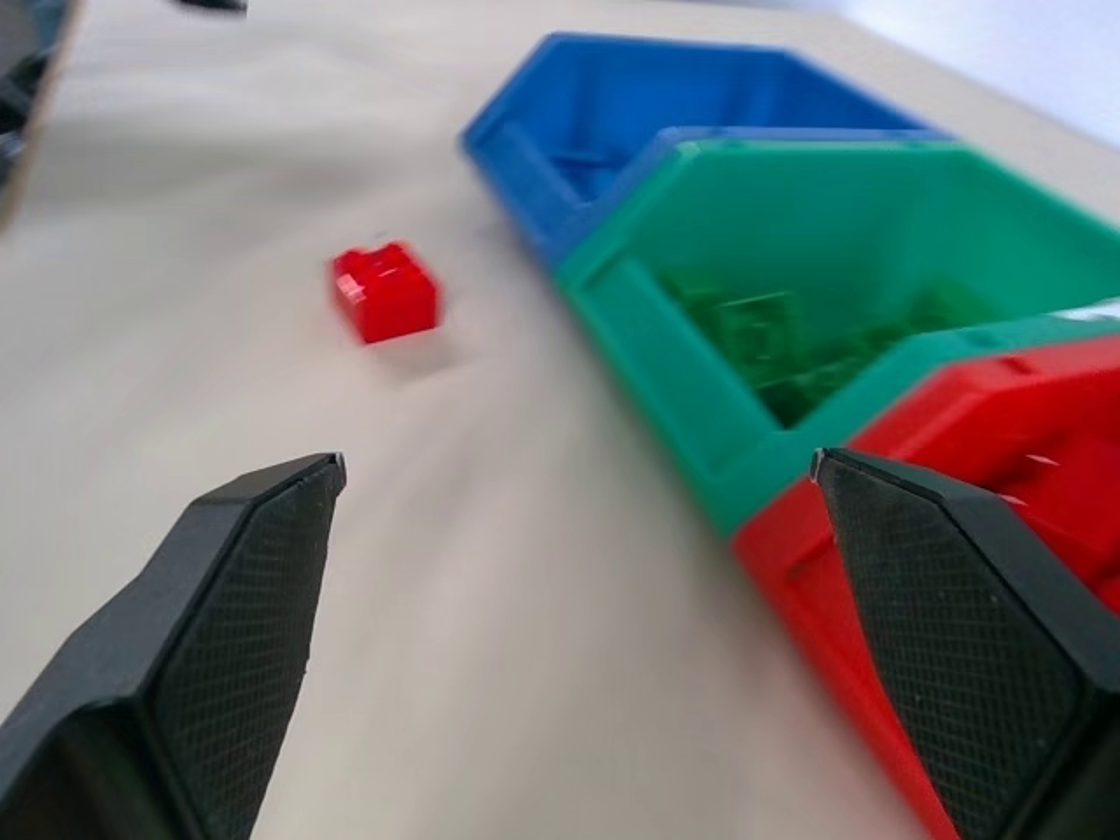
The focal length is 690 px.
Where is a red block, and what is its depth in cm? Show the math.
Location: (387, 293)
Edge pixels: (337, 302), (432, 280)
Size in pixels = √((432 - 337)² + (302 - 280)²) = 98 px
True size ≈ 3.7 cm
Distance = focal length · true size / size in pixels = 690 · 3.7 / 98 = 26.1 cm
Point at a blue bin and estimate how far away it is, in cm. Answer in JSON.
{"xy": [592, 112], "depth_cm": 32.7}
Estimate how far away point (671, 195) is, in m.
0.229
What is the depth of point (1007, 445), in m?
0.167
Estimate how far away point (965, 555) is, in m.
0.069
